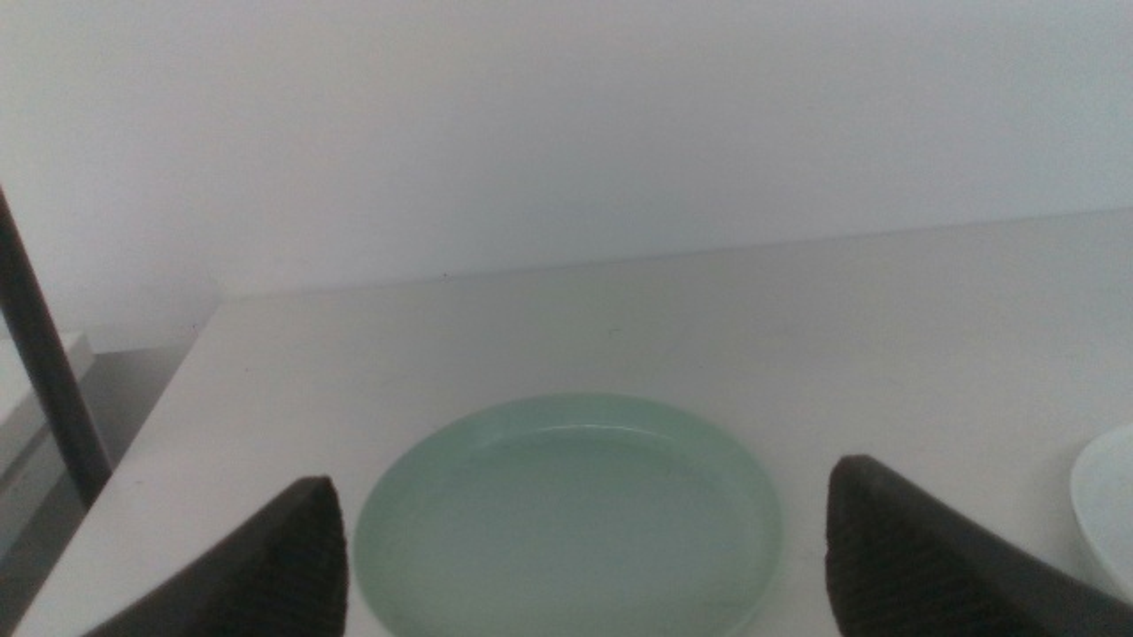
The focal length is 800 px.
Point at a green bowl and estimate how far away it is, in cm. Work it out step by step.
Position in the image: (567, 515)
Edge pixels: (362, 515), (779, 515)
Span in pixels = 779 - 362 = 417 px
Real span: about 18.5 cm
Depth = focal length * real span / span in pixels = 800 * 18.5 / 417 = 35.5 cm
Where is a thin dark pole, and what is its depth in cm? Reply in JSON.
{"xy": [45, 356], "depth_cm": 40.5}
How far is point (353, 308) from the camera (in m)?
0.619
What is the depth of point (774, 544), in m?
0.337
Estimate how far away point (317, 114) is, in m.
0.590
